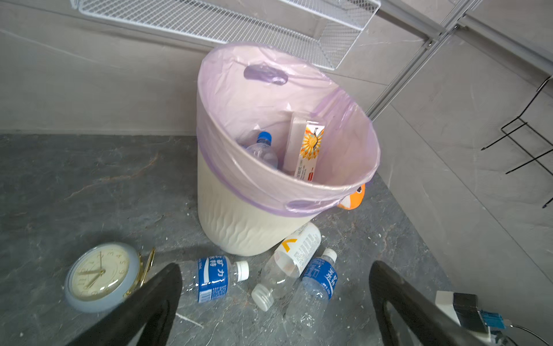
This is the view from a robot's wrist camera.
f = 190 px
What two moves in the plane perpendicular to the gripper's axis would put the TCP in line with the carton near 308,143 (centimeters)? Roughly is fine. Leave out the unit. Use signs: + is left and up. -6, -4
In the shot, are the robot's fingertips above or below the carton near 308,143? below
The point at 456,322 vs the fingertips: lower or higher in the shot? lower
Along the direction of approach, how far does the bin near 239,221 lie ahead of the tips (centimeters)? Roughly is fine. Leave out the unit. 15
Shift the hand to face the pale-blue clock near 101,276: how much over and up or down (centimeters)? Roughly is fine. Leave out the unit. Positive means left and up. +25, -18
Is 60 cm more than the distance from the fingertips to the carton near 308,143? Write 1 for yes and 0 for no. 1
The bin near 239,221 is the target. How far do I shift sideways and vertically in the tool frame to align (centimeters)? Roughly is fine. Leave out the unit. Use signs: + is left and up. +5, -10
